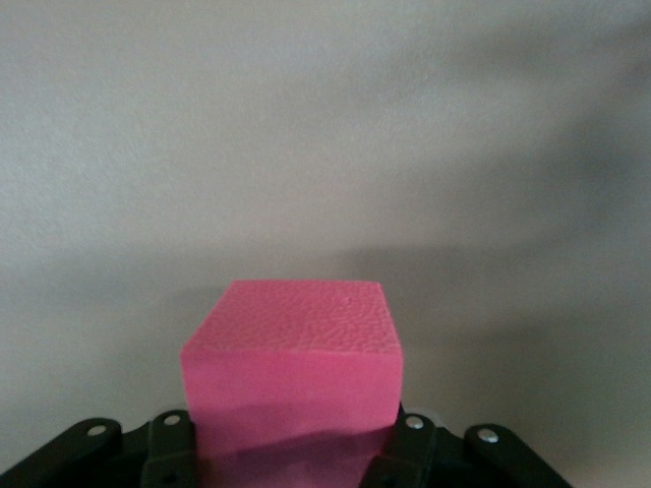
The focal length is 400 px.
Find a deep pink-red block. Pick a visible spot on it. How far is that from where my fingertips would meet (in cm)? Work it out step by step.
Where the fingertips would meet: pixel (303, 397), depth ≈ 16.4 cm
Deep pink-red block: pixel (292, 363), depth ≈ 10.6 cm
Forward = object depth - fingertip depth = 10.6 - 16.4 = -5.8 cm
Right of the fingertips ≈ 0.1 cm
Down from the fingertips ≈ -3.1 cm
Straight-line distance = √(forward² + right² + down²) = √((-5.8)² + 0.1² + (-3.1)²) = 6.6 cm
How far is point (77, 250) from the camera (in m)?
0.217
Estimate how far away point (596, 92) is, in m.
0.215
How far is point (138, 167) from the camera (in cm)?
21.1
